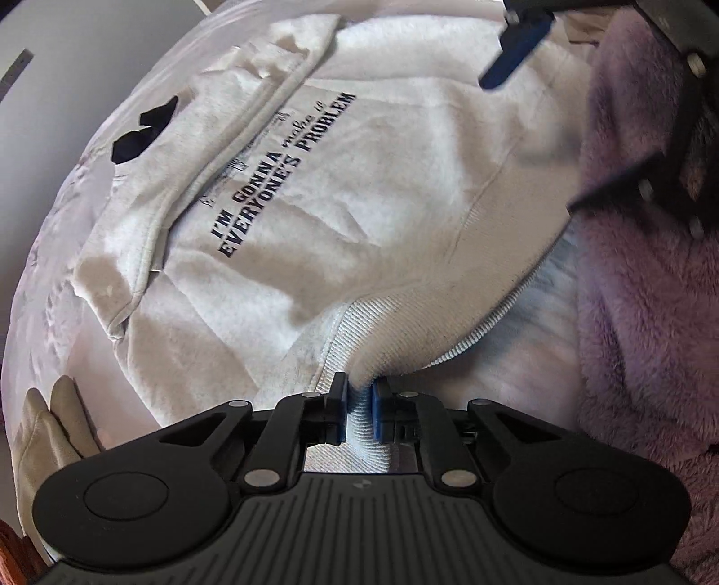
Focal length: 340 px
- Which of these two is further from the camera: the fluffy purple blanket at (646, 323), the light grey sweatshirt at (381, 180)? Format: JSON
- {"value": "light grey sweatshirt"}
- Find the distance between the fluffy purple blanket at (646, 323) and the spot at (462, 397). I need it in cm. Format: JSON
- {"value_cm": 11.8}
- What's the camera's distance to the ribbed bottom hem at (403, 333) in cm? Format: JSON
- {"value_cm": 14.4}
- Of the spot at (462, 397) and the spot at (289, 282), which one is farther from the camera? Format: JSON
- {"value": "spot at (289, 282)"}
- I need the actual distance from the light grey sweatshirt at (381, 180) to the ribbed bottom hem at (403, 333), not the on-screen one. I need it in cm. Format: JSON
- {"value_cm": 15.3}
